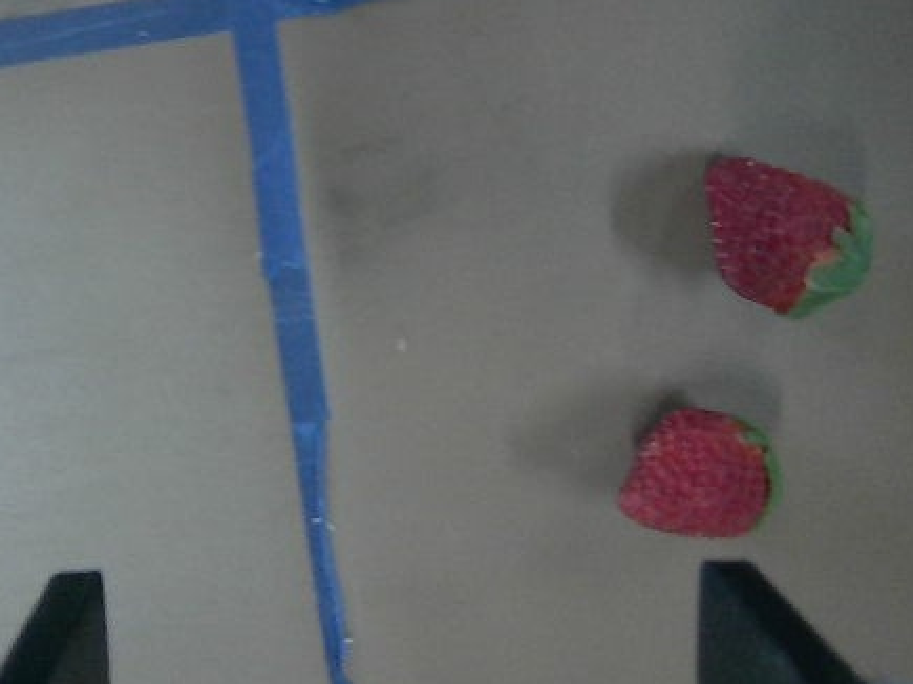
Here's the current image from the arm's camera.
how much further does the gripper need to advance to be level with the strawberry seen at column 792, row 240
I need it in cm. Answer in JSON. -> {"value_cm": 5.5}
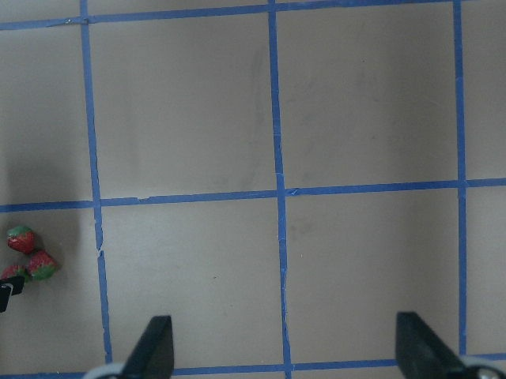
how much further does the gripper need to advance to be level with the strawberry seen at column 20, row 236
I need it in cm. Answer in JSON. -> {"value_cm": 29.8}
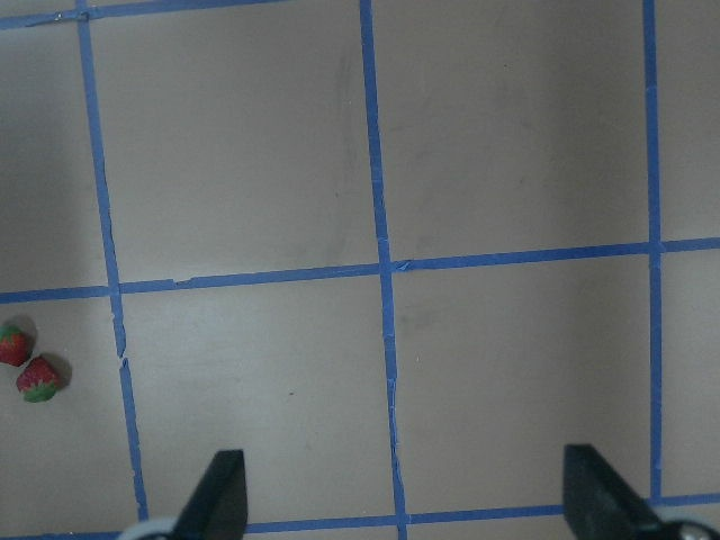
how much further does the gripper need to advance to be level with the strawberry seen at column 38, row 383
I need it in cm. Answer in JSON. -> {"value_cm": 28.4}
